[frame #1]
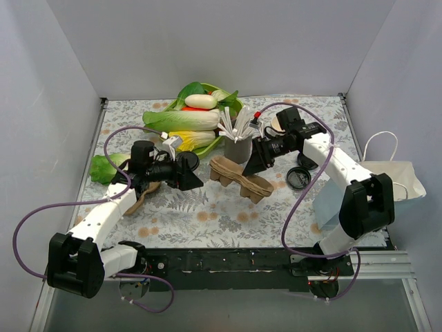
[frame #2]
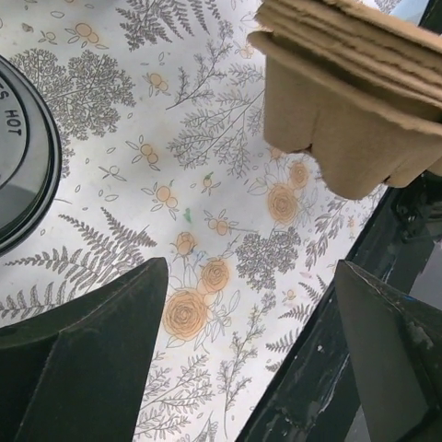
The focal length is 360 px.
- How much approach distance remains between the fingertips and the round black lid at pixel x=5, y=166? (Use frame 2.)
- 15 mm
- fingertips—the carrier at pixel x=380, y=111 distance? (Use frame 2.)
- 77 mm
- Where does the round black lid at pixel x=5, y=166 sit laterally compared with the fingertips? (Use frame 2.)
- left by 88 mm
